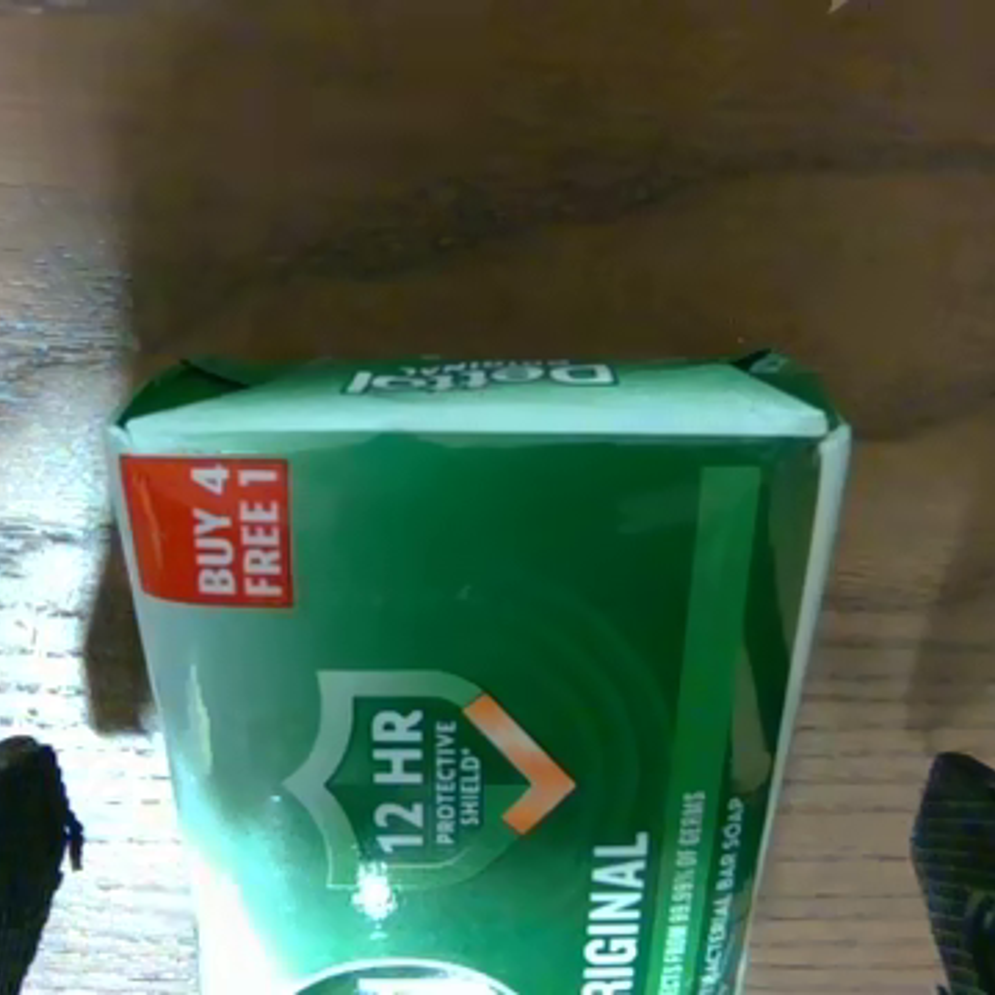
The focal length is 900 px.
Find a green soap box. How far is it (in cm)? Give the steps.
Position in the image: (487, 609)
Edges: (151, 681), (803, 672)
Size in pixels = sqrt((803 - 151)**2 + (681 - 672)**2) = 652 px
True size ~ 5.2 cm
Depth = focal length * true size / size in pixels = 900 * 5.2 / 652 = 7.2 cm
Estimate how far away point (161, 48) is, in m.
0.077
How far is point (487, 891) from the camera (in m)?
0.077
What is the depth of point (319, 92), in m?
0.078
